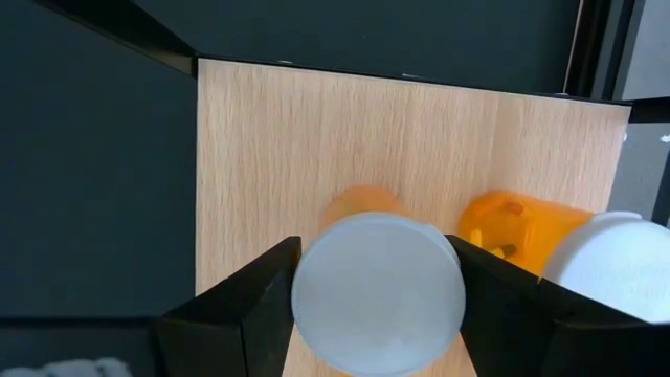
How deep is the orange bottle at (517, 225) relative to the fingertips, in the gripper's pointing direction? 3.5 centimetres
Does the orange bottle at (517, 225) appear on the left or right relative to the tool tip? right
The gripper tips — how far from the white cap at (378, 294)? 2.7 centimetres
